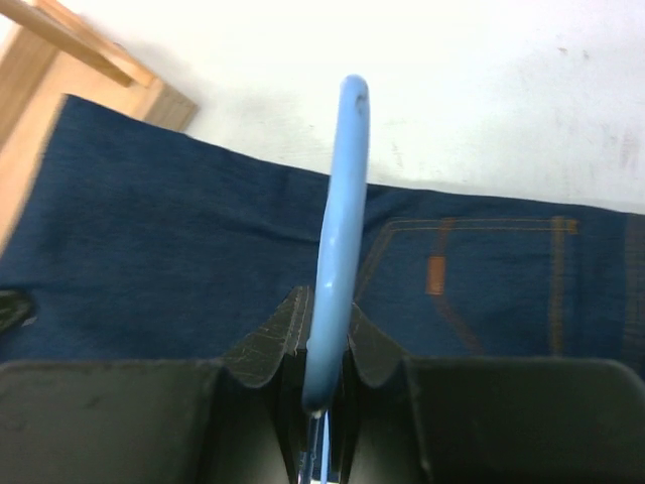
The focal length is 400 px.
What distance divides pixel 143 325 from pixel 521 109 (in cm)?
31.3

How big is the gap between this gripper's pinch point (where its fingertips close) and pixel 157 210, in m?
0.13

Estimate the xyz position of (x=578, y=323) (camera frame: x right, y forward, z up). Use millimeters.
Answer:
(178, 270, -57)

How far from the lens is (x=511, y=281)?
286 millimetres

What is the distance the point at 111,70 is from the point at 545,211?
433mm

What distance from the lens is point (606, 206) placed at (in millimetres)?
287

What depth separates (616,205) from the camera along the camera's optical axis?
285mm

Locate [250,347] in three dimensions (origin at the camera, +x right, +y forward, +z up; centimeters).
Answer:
(-1.5, 8.6, -2.3)

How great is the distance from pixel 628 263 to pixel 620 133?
9.9 cm

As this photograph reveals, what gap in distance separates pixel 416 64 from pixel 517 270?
194mm

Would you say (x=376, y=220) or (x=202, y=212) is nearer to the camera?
(x=202, y=212)

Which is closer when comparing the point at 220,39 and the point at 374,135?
the point at 374,135

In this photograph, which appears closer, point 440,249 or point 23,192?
point 440,249

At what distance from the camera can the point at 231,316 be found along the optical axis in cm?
26.1

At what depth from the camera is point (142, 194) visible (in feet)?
0.76

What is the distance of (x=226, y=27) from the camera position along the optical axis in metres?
0.41

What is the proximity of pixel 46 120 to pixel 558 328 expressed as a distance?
57.5 cm

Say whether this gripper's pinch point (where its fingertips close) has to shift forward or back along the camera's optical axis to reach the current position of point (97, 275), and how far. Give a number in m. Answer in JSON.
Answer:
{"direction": "forward", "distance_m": 0.063}

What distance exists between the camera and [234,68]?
0.40 meters

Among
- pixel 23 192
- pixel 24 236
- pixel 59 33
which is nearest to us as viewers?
pixel 24 236

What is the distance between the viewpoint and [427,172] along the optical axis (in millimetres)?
331

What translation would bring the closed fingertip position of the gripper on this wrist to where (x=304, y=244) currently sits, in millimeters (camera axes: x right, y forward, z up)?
(-9, 164, 16)

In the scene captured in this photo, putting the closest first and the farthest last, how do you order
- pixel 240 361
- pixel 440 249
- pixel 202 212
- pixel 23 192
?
pixel 240 361
pixel 202 212
pixel 440 249
pixel 23 192

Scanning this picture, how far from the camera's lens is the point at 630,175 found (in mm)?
284

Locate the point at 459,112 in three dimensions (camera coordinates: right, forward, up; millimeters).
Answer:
(115, 328, 106)

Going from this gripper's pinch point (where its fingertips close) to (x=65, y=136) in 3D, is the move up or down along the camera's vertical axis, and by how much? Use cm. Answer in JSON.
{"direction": "up", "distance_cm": 7.5}

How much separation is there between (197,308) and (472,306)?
0.637ft
